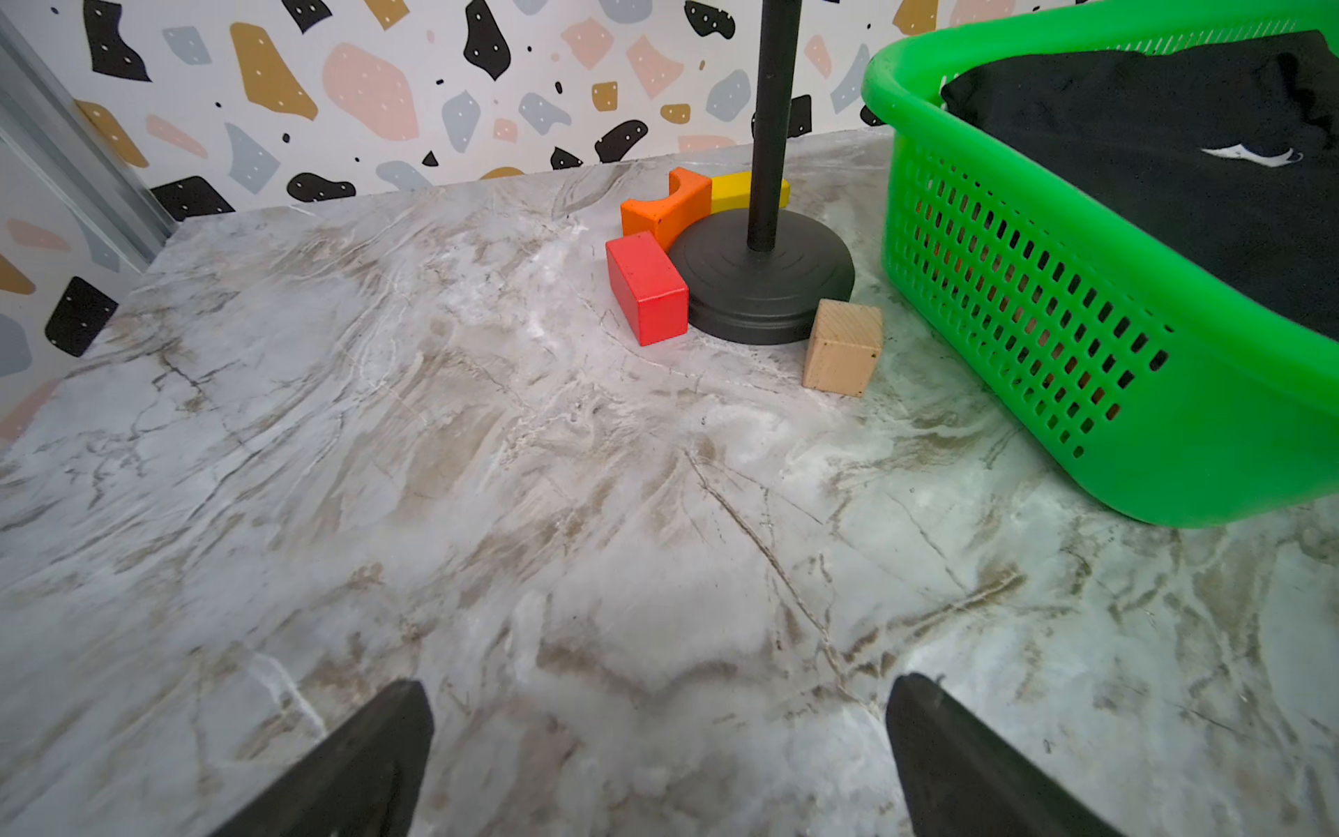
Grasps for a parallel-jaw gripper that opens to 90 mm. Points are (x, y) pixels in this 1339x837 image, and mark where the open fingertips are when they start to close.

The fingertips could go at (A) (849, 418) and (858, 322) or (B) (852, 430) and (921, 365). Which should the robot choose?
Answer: A

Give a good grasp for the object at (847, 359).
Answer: [[782, 354], [891, 371]]

